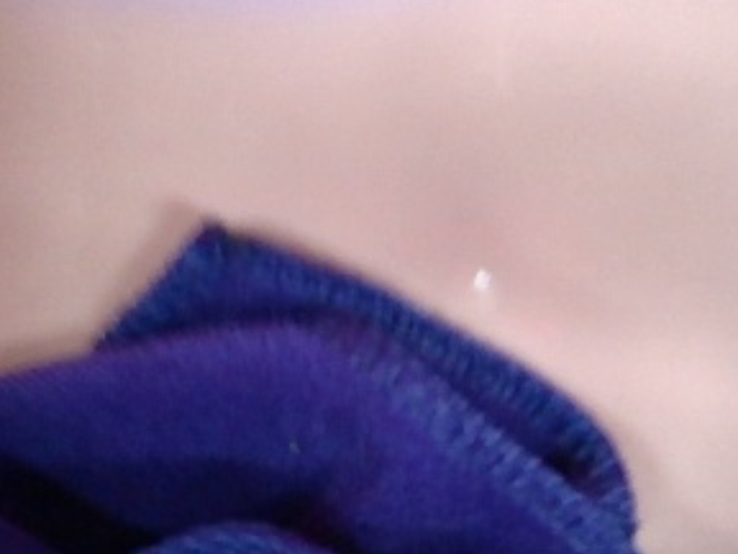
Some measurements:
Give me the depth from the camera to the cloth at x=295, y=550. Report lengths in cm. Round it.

13 cm

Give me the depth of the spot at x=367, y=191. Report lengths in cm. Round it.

14 cm

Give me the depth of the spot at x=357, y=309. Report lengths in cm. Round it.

14 cm

